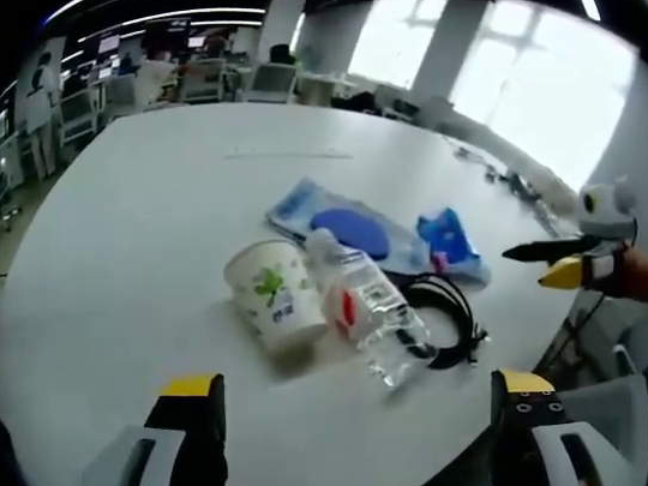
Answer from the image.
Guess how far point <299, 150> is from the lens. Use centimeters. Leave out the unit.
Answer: 56.2
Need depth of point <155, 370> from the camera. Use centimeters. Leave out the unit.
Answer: 16.2
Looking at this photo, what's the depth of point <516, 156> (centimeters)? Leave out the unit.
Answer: 175.2
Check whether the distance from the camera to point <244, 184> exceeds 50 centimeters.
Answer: no
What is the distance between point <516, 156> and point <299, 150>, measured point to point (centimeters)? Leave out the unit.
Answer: 224.1
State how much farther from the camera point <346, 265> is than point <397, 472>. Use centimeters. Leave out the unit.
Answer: 9.6
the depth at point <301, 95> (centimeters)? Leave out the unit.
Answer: 248.5
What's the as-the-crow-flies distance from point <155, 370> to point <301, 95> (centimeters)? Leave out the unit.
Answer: 290.8
